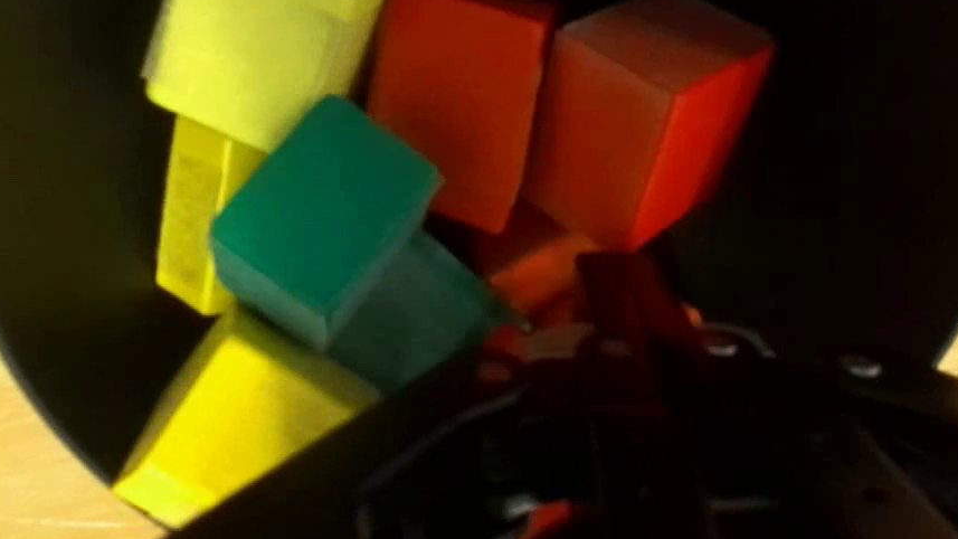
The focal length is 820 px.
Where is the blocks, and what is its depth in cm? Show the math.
Pixel: (462, 103)
Edge pixels: (367, 83), (534, 117)
Size in the image = √((534 − 367)² + (117 − 83)²) = 170 px
Actual size ≈ 3.3 cm
Distance = focal length × actual size ÷ size in the image = 820 × 3.3 ÷ 170 = 15.9 cm
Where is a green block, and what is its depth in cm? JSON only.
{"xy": [321, 205], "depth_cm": 14.2}
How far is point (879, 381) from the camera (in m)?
0.113
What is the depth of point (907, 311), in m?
0.153
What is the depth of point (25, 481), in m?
0.218
